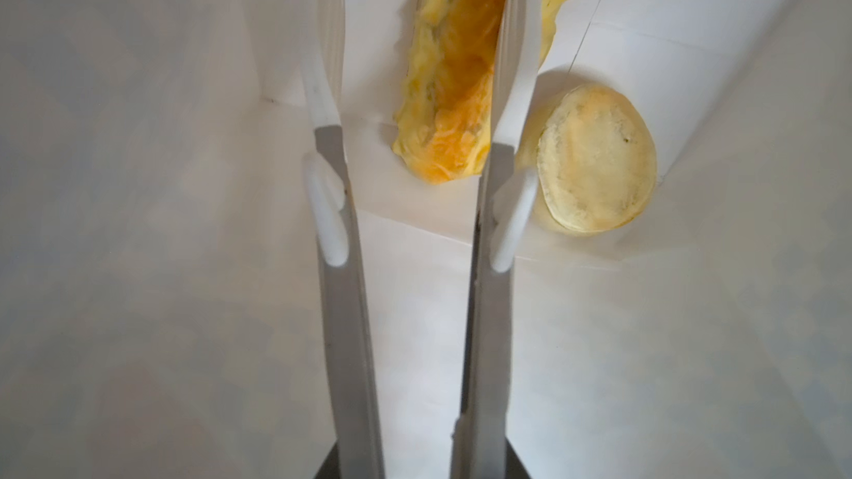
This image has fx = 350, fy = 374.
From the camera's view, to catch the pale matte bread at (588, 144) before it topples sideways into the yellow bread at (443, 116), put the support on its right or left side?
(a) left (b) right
(a)
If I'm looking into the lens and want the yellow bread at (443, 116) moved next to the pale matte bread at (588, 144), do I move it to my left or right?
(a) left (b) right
(a)
